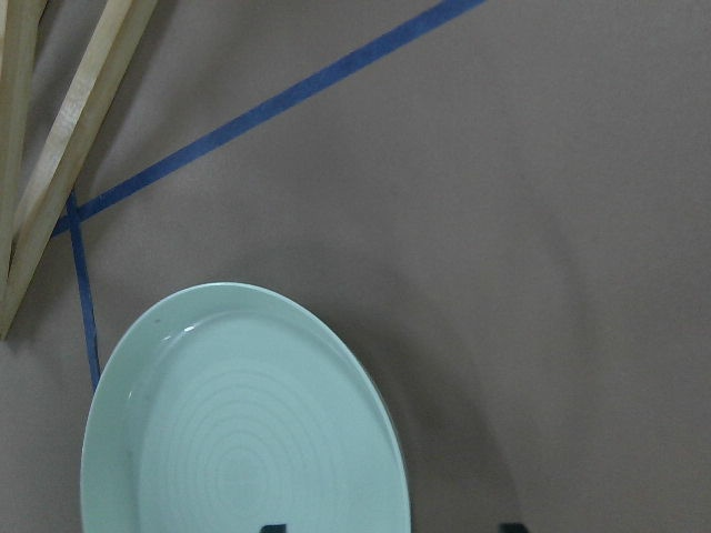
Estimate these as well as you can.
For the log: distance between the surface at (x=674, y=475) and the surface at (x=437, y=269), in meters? Roughly 0.109 meters.
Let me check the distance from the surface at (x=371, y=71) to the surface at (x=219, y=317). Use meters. Roughly 0.136 meters.
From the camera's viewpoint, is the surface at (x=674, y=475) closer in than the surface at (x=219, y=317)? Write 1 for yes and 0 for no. 1
